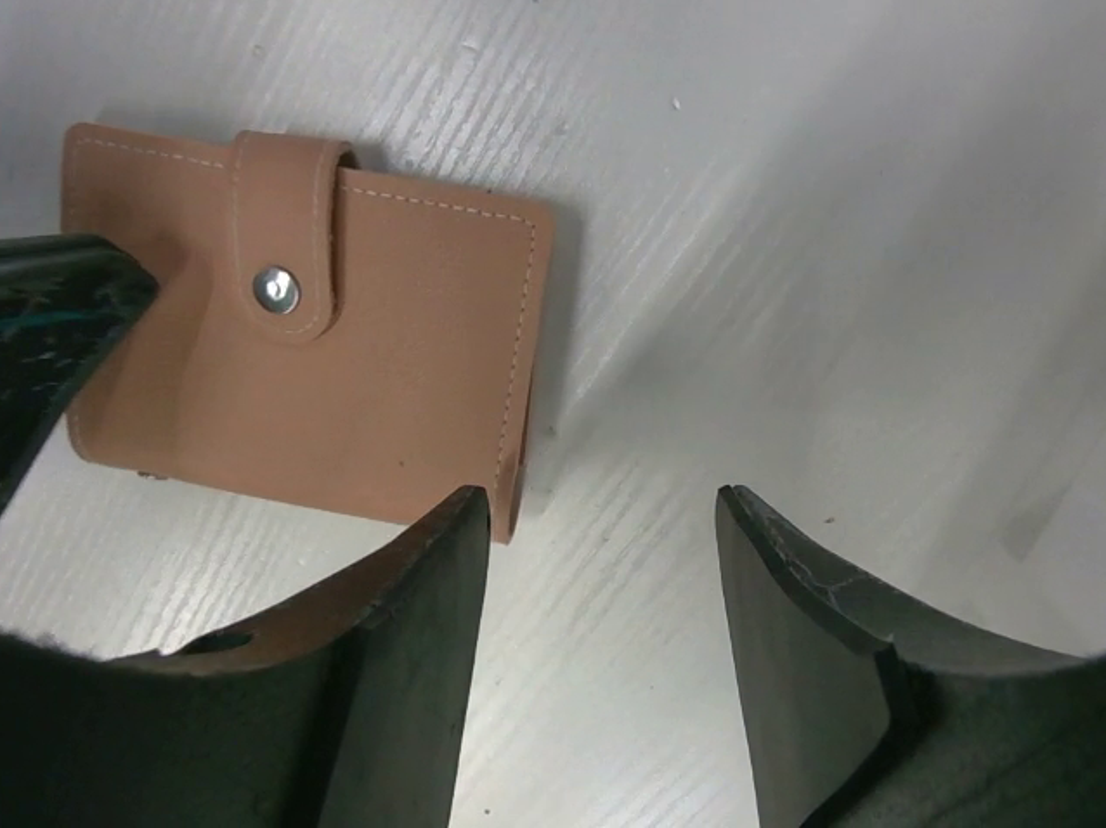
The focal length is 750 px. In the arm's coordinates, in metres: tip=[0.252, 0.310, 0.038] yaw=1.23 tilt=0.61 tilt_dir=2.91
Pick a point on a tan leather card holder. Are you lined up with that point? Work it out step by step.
Tan leather card holder: at (338, 404)
Where the gripper would land, going straight down: (611, 451)
Offset right in the picture ≈ -0.057 m
Offset up in the picture ≈ 0.015 m
Picture right, in the arm's axes = (cos(yaw), sin(yaw)) = (cos(1.23), sin(1.23)) = (0.334, 0.942)
Picture up, in the arm's axes = (-sin(yaw), cos(yaw)) = (-0.942, 0.334)
Move = offset right · picture right + offset up · picture up = -0.057 · (0.334, 0.942) + 0.015 · (-0.942, 0.334) = (-0.033, -0.049) m
Target = tip + move = (0.252, 0.310) + (-0.033, -0.049) = (0.219, 0.261) m
Distance to move = √((-0.033)² + (-0.049)²) = 0.059 m
Lined up (within 0.02 m)? 0.059 ≥ 0.02, so no
